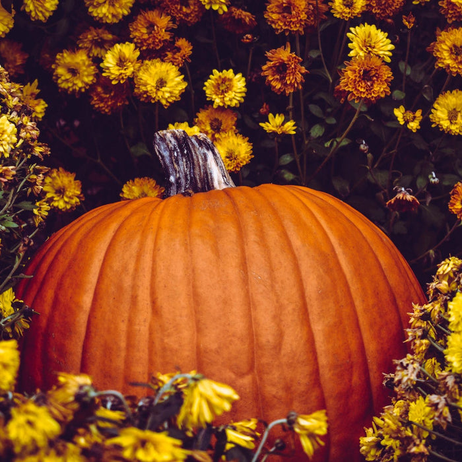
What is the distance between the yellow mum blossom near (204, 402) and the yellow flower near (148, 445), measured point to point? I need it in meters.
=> They're about 0.044 m apart.
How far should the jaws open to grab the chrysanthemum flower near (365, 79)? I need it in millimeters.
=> 55 mm or so.
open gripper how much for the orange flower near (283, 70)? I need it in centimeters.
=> 4.8 cm
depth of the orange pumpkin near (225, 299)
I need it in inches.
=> Approximately 25.5 in.
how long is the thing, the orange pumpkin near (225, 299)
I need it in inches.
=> It comes to about 13.0 in.
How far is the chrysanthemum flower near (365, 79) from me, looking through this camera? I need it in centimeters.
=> Depth: 79.3 cm.
